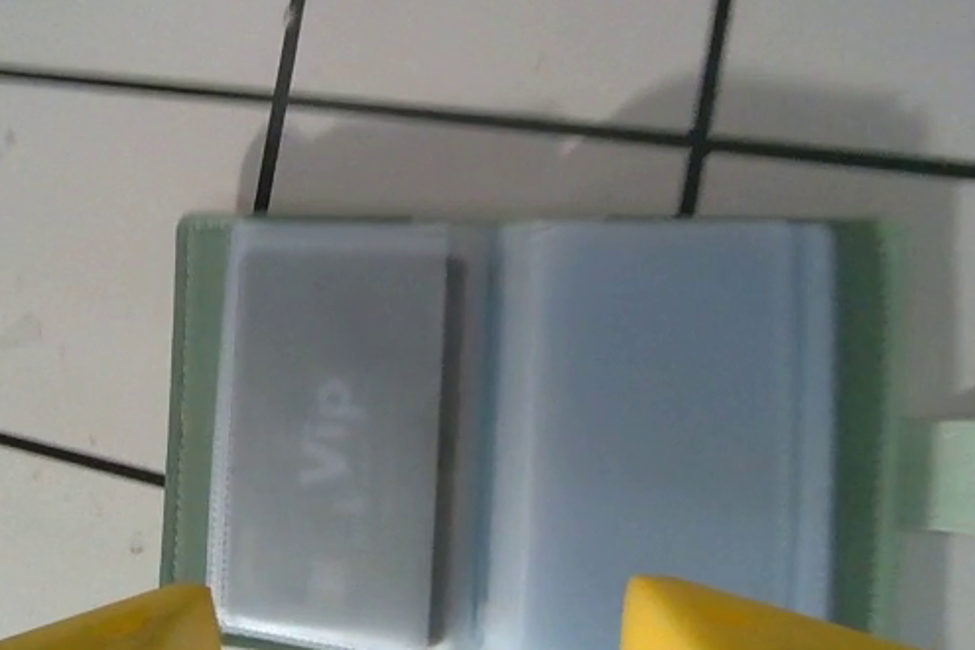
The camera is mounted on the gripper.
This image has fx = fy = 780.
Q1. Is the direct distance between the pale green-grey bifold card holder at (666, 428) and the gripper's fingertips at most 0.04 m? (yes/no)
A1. No.

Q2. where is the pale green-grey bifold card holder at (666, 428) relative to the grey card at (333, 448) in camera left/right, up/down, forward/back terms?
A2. 0.069 m to the right, then 0.007 m up, then 0.020 m back.

